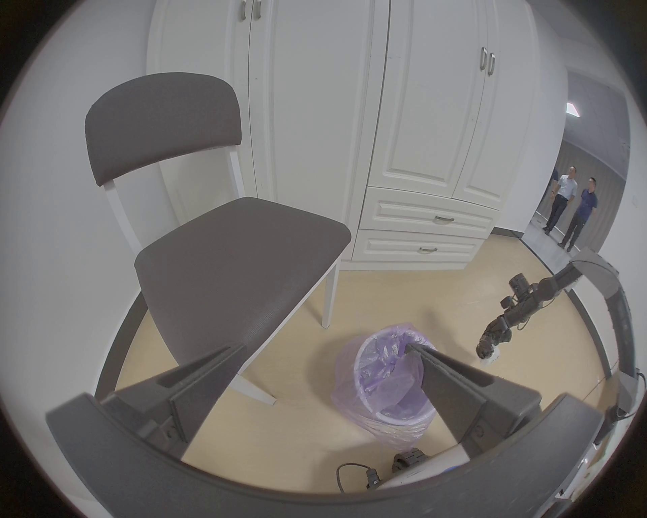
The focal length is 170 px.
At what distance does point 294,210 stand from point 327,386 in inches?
21.53

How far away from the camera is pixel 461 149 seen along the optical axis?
0.49 meters

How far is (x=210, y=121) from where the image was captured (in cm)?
30.9

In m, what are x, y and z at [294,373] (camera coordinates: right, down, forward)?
(-0.098, 0.379, 0.517)

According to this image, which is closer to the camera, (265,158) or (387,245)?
(265,158)

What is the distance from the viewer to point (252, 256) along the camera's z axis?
0.938ft

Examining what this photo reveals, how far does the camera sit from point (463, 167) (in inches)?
21.14

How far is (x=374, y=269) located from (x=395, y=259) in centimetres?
12.5

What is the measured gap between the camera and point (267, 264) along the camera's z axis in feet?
0.90

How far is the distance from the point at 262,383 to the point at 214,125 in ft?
2.49

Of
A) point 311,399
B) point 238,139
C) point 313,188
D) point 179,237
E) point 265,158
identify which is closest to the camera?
point 179,237

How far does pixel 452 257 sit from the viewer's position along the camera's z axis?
2.873ft

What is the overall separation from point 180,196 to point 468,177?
3.930 feet

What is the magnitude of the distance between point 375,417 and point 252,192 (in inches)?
29.22

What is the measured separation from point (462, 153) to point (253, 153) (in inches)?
30.65

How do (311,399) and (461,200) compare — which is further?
(461,200)

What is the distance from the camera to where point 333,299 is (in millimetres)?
543

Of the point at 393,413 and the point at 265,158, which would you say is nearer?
the point at 393,413

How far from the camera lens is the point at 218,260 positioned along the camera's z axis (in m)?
0.27

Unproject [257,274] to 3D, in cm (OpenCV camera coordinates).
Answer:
(-10.1, 2.2, 25.5)

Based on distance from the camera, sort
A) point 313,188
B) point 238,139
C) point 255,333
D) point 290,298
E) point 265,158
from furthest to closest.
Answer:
point 313,188 → point 265,158 → point 238,139 → point 290,298 → point 255,333

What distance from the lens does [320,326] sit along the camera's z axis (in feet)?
2.16

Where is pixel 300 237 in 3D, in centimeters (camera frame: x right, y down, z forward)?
(-4.6, -4.4, 33.5)
